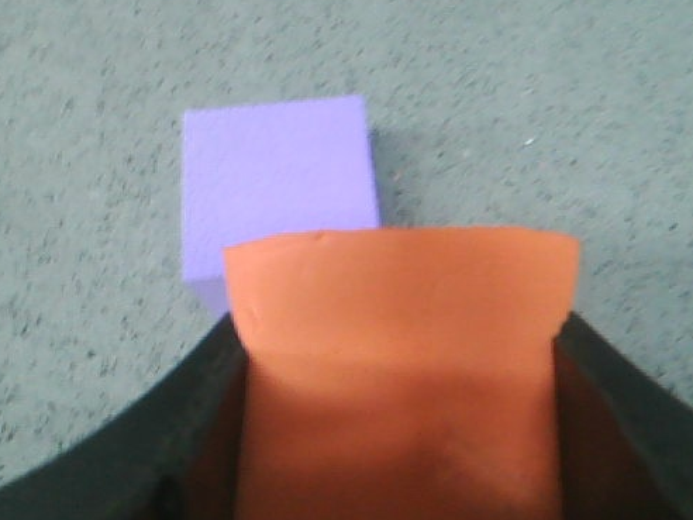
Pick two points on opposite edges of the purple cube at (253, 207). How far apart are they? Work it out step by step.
Real span: about 6.0 cm
Endpoints: (181, 214), (375, 197)
Apparent span = sqrt((375 - 181)^2 + (214 - 197)^2) = 195 px
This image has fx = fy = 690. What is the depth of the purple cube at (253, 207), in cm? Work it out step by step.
Depth = focal length * real span / apparent span = 690 * 6.0 / 195 = 21.2 cm
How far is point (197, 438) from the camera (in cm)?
8.2
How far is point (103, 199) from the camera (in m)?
0.282
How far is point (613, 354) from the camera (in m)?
0.099
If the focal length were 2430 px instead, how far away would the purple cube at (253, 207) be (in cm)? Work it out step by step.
Depth = focal length * real span / apparent span = 2430 * 6.0 / 195 = 74.8 cm
